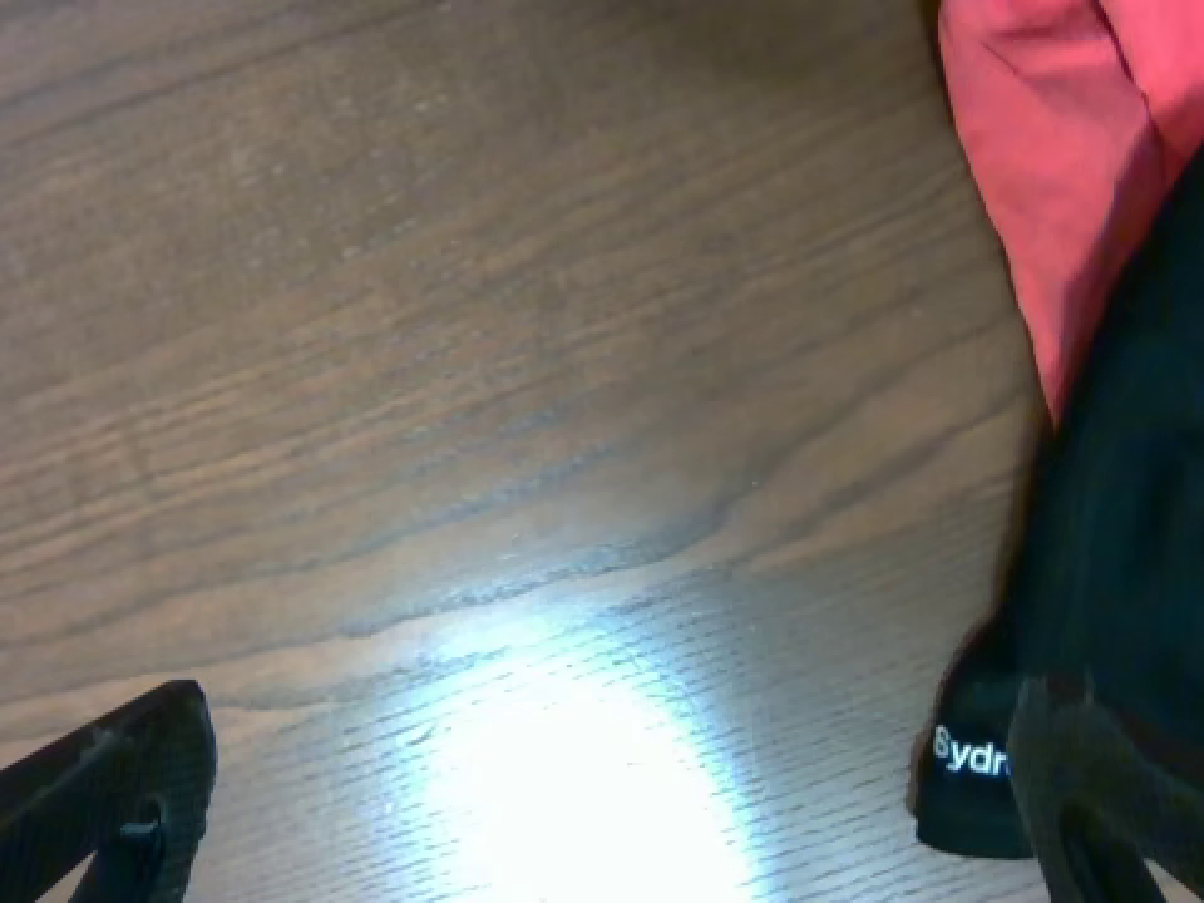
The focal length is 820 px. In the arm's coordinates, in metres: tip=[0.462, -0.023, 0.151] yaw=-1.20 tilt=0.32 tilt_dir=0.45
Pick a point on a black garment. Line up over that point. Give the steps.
Black garment: at (1190, 603)
Going straight down, the gripper lands at: (620, 506)
Offset right in the picture ≈ 0.166 m
Offset up in the picture ≈ -0.023 m
Picture right, in the arm's axes = (cos(yaw), sin(yaw)) = (cos(-1.20), sin(-1.20)) = (0.362, -0.932)
Picture up, in the arm's axes = (-sin(yaw), cos(yaw)) = (0.932, 0.362)
Move = offset right × picture right + offset up × picture up = 0.166 × (0.362, -0.932) + (-0.023) × (0.932, 0.362) = (0.039, -0.163) m
Target = tip + move = (0.462, -0.023) + (0.039, -0.163) = (0.501, -0.186) m
Length of the move = √(0.039² + (-0.163)²) = 0.168 m
Lined up to begin with (within 0.02 m)? 0.168 ≥ 0.02, so no
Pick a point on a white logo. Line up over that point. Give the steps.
White logo: at (982, 756)
Going straight down, the gripper lands at: (620, 506)
Offset right in the picture ≈ 0.113 m
Offset up in the picture ≈ -0.075 m
Picture right, in the arm's axes = (cos(yaw), sin(yaw)) = (cos(-1.20), sin(-1.20)) = (0.362, -0.932)
Picture up, in the arm's axes = (-sin(yaw), cos(yaw)) = (0.932, 0.362)
Move = offset right × picture right + offset up × picture up = 0.113 × (0.362, -0.932) + (-0.075) × (0.932, 0.362) = (-0.029, -0.132) m
Target = tip + move = (0.462, -0.023) + (-0.029, -0.132) = (0.433, -0.155) m
Length of the move = √((-0.029)² + (-0.132)²) = 0.135 m
Lined up to begin with (within 0.02 m)? 0.135 ≥ 0.02, so no
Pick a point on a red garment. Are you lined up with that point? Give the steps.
Red garment: at (1094, 84)
Going straight down, the gripper lands at: (620, 506)
Offset right in the picture ≈ 0.129 m
Offset up in the picture ≈ 0.123 m
Picture right, in the arm's axes = (cos(yaw), sin(yaw)) = (cos(-1.20), sin(-1.20)) = (0.362, -0.932)
Picture up, in the arm's axes = (-sin(yaw), cos(yaw)) = (0.932, 0.362)
Move = offset right × picture right + offset up × picture up = 0.129 × (0.362, -0.932) + 0.123 × (0.932, 0.362) = (0.161, -0.076) m
Target = tip + move = (0.462, -0.023) + (0.161, -0.076) = (0.623, -0.099) m
Length of the move = √(0.161² + (-0.076)²) = 0.178 m
Lined up (within 0.02 m)? 0.178 ≥ 0.02, so no
